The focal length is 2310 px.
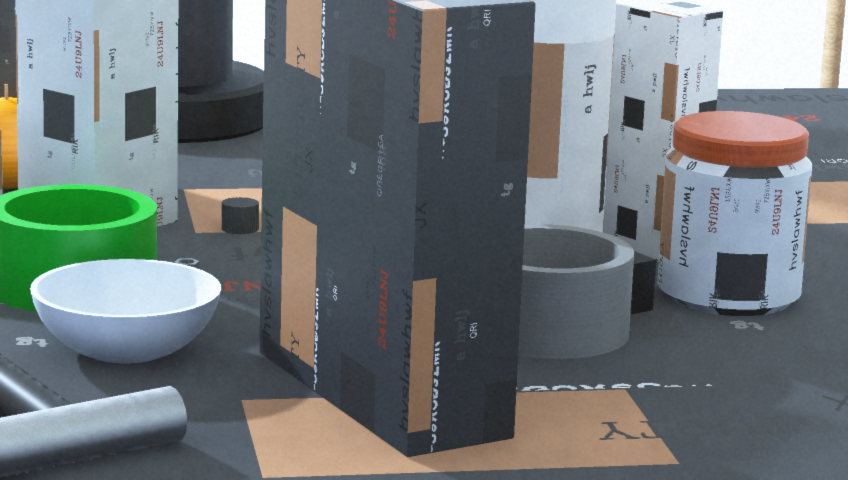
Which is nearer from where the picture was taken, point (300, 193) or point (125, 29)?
point (300, 193)

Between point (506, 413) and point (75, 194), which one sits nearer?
point (506, 413)

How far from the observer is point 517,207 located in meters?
1.081

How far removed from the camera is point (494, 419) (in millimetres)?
1107

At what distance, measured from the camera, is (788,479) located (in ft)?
3.540

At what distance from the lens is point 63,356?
1.206m

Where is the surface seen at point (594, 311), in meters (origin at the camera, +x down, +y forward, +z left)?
(0.038, 1.229, -0.091)

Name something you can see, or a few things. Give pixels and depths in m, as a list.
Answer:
- cap (240, 215): 1.428 m

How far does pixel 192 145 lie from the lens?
5.379 ft

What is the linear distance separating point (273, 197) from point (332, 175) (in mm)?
70

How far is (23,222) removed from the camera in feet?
4.170

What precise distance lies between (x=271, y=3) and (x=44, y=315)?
0.198 metres

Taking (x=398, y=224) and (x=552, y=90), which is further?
(x=552, y=90)

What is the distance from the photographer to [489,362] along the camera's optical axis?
1097 mm

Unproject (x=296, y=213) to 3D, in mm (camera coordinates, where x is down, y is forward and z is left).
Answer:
(-13, 1163, 64)

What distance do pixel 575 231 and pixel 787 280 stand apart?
4.95 inches

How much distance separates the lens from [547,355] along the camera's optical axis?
1.230 m

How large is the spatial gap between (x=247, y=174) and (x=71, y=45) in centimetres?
22.7
